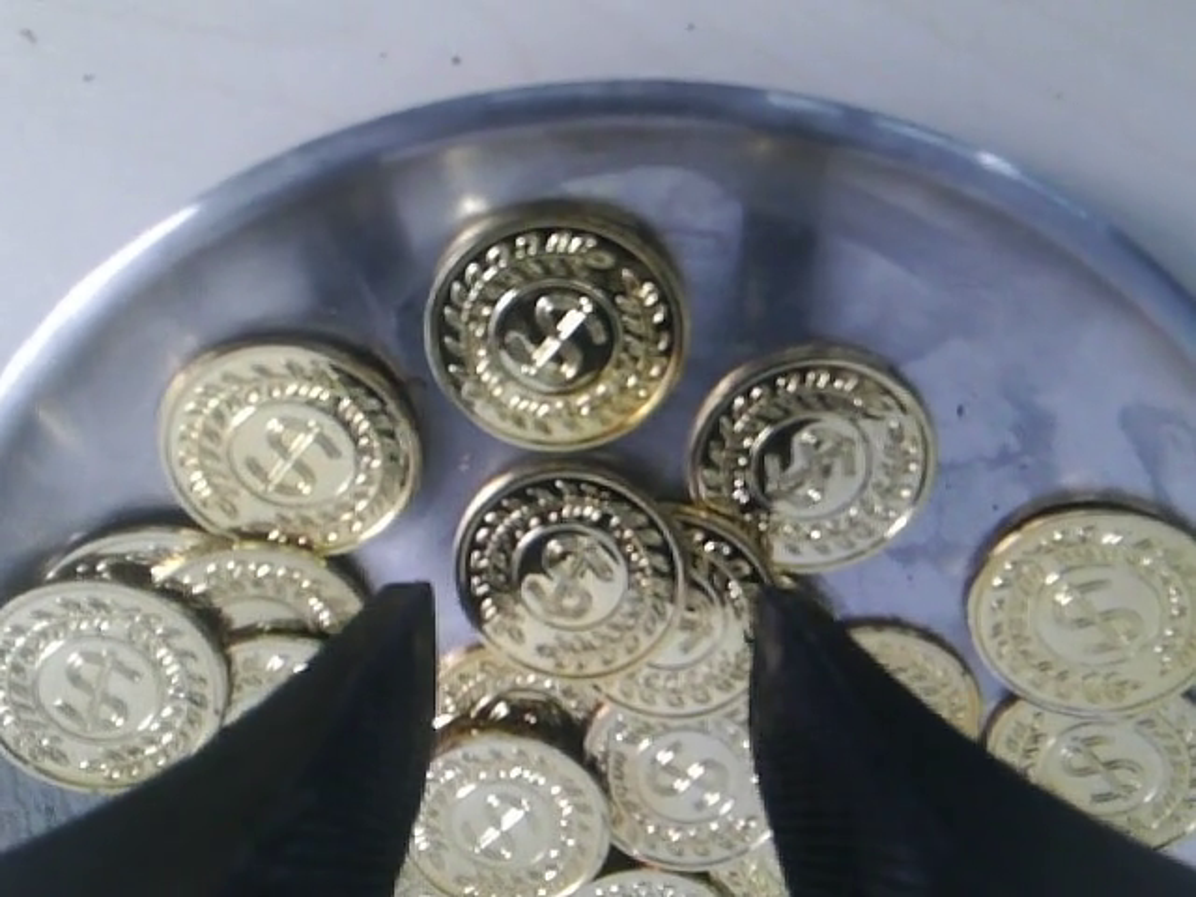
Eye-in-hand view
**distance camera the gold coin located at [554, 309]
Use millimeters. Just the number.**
120

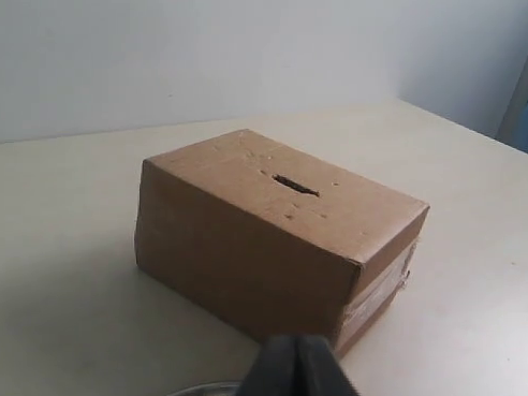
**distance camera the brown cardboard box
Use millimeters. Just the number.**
361

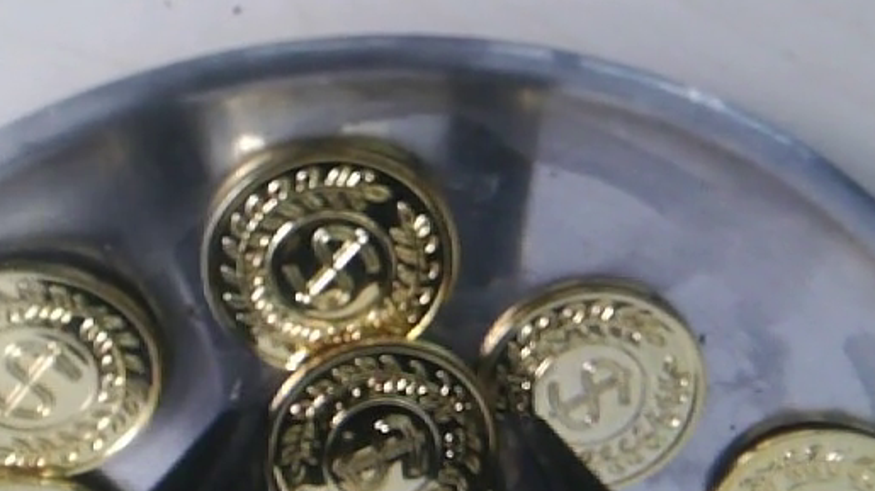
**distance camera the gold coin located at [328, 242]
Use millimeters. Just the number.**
113

